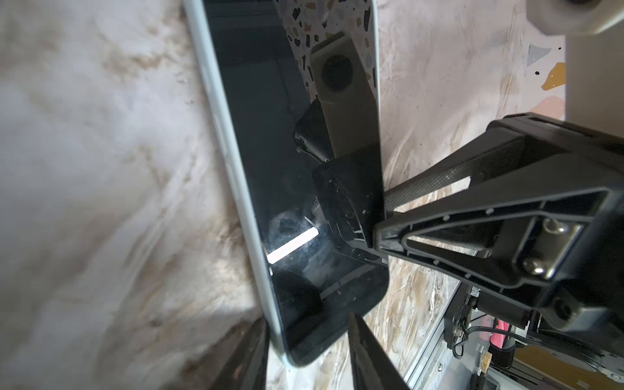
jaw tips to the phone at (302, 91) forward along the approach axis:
1.2 in
